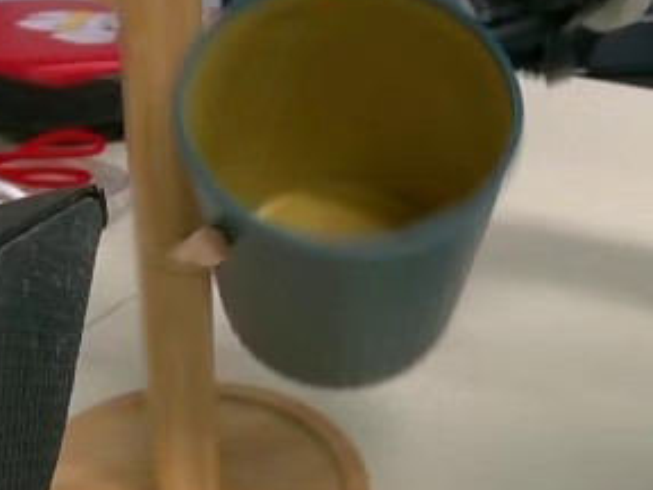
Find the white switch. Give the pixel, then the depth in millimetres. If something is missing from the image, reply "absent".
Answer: absent
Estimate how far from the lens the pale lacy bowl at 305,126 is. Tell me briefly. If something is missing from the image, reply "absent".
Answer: absent
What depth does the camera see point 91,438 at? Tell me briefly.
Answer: The camera is 336 millimetres from point 91,438.
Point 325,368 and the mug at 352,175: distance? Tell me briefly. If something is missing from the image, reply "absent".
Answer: About 61 millimetres, straight-line.
